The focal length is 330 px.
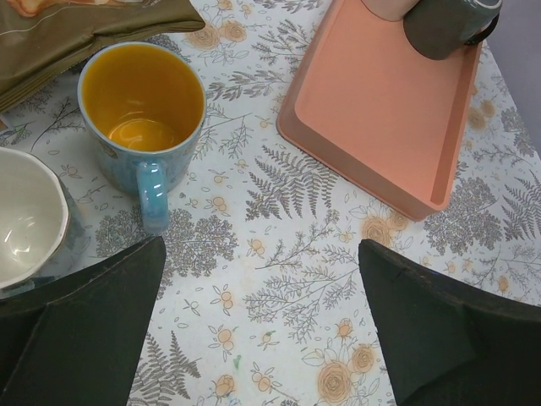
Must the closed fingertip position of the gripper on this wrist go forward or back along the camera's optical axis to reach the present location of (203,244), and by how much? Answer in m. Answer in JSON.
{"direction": "forward", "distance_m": 0.180}

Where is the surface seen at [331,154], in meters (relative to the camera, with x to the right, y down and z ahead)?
(0.077, -0.059, 0.377)

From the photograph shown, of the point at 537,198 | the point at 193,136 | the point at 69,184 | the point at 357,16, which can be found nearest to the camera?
the point at 193,136

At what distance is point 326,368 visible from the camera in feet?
1.12

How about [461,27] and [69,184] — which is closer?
[69,184]

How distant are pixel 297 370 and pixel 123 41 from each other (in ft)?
1.11

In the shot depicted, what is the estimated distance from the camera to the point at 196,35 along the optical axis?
381 mm

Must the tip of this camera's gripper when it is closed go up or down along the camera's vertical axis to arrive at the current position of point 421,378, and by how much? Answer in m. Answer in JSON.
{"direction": "down", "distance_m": 0.030}

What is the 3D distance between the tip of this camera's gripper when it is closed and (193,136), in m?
0.11

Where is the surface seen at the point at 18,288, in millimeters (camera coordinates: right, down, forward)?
(-144, 48, 192)

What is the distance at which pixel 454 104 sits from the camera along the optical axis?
18.66 inches

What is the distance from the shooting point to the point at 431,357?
0.280 ft

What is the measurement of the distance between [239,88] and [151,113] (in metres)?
0.12

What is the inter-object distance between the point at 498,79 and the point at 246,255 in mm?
538

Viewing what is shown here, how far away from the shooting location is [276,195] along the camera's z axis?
36.8 centimetres

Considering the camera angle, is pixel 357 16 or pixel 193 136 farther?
pixel 357 16

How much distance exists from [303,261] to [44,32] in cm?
30.6

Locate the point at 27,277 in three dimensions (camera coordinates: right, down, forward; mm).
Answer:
(-133, 40, 184)

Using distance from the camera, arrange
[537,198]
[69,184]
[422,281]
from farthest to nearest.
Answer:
[537,198] > [69,184] > [422,281]

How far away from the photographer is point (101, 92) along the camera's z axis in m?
0.25

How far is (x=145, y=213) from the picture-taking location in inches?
9.09

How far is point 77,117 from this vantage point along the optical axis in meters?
0.32

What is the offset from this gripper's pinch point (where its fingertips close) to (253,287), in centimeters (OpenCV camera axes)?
(-1.0, 6.4, 18.7)

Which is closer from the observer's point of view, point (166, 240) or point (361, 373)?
point (166, 240)

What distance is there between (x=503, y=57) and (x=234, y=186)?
1.861 feet

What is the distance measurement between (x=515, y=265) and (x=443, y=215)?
14.1cm

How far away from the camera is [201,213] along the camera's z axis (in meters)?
0.34
